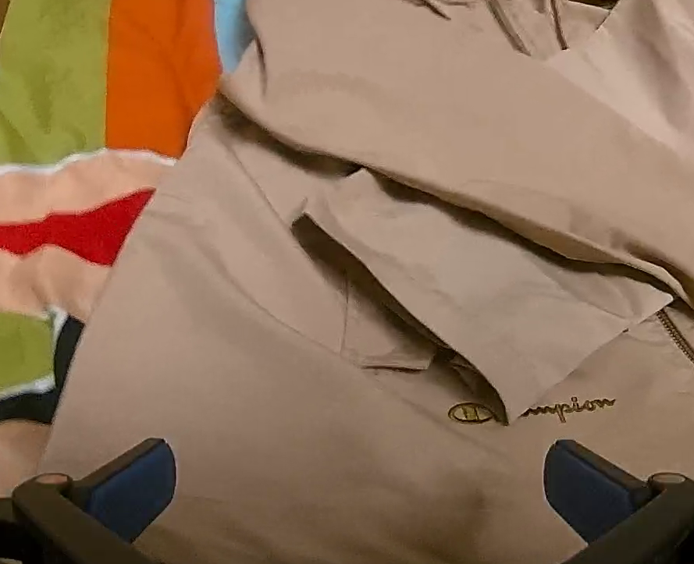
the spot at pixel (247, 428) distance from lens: 21.1 cm
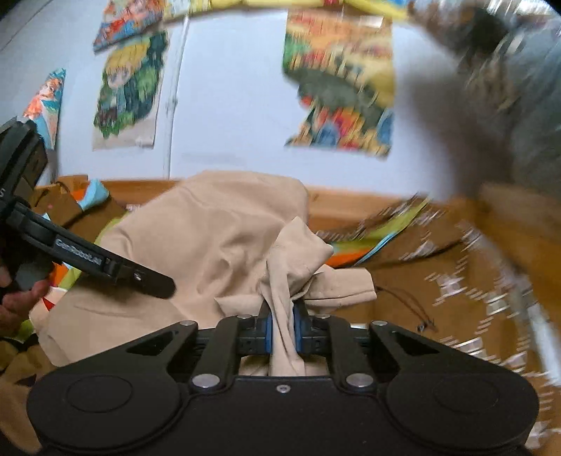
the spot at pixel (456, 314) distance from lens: 26.5 cm
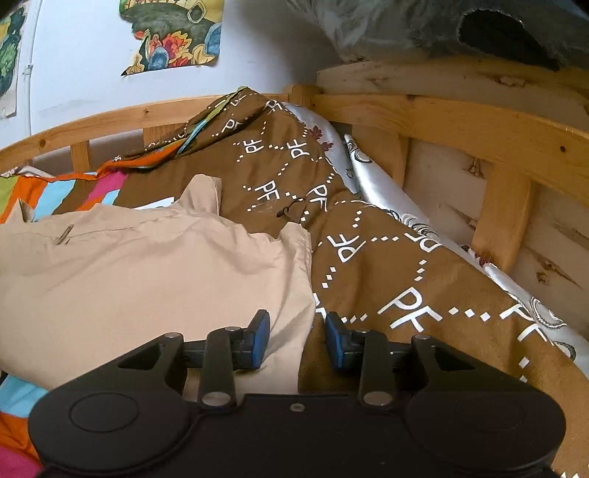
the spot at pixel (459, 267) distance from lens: 14.8 cm
